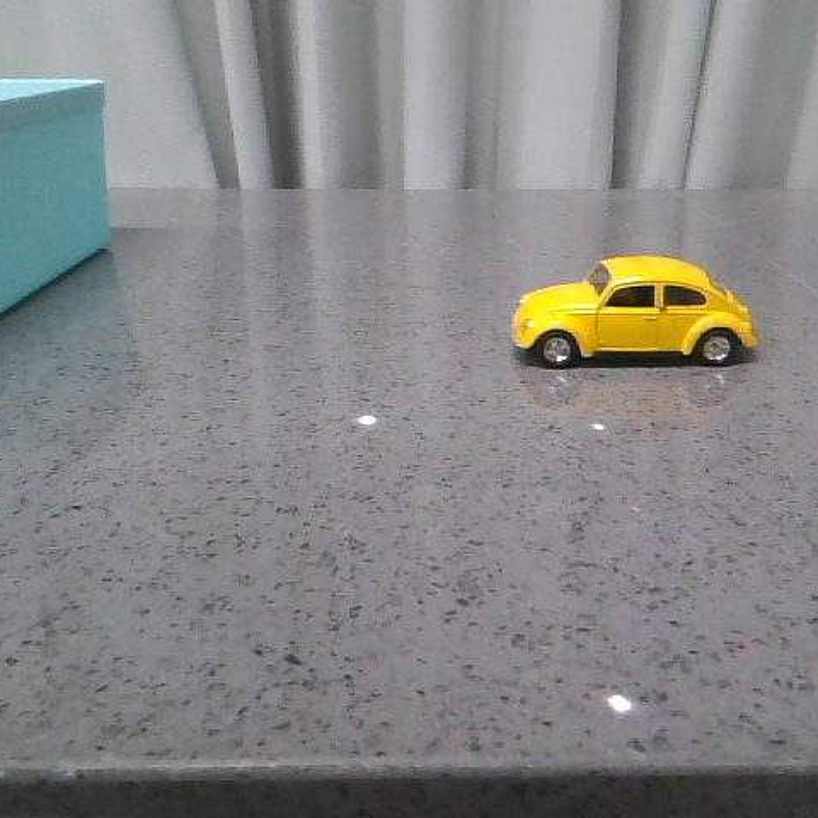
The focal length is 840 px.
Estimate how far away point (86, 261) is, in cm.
50.5
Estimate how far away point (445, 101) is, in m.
0.72
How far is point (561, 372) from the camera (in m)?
0.36
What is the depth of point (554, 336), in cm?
35.3
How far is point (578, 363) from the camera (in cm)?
35.8
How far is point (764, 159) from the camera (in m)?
0.78
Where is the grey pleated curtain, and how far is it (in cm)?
(201, 94), 78.7 cm
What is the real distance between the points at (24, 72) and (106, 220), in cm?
31.2
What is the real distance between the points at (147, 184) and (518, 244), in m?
0.34
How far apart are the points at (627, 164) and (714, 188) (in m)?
0.08
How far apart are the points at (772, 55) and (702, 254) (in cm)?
17.9
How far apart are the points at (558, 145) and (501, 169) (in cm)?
7.0
